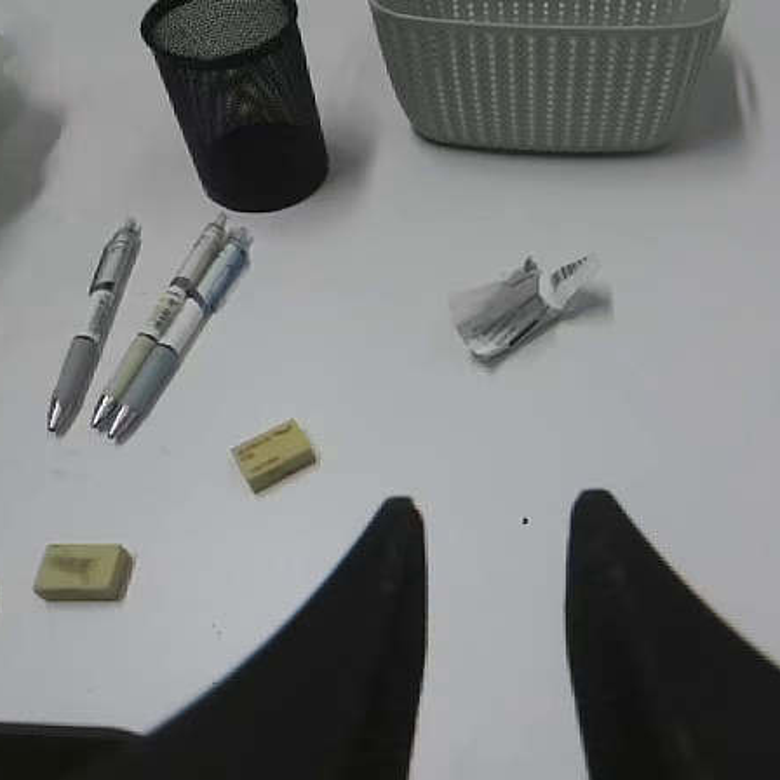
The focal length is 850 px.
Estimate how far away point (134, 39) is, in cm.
59.8
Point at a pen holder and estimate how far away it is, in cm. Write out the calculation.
Position in the image: (232, 65)
Endpoints: (176, 114), (310, 86)
Size in pixels = √((310 − 176)² + (114 − 86)²) = 137 px
Real size ≈ 7.1 cm
Distance from the camera = focal length × real size / size in pixels = 850 × 7.1 / 137 = 44.1 cm
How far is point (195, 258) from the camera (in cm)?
46.3
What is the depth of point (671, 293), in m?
0.45
